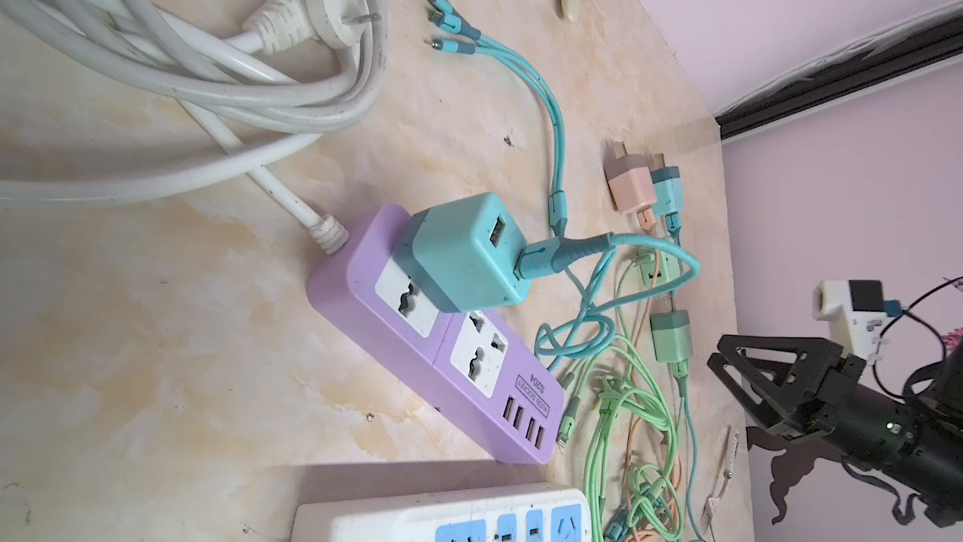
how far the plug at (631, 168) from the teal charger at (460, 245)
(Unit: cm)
30.6 cm.
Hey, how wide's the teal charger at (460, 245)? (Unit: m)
0.052 m.
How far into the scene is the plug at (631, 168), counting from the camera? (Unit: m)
0.420 m.
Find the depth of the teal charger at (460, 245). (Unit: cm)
17.6 cm.
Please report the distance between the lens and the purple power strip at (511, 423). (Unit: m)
0.248 m.
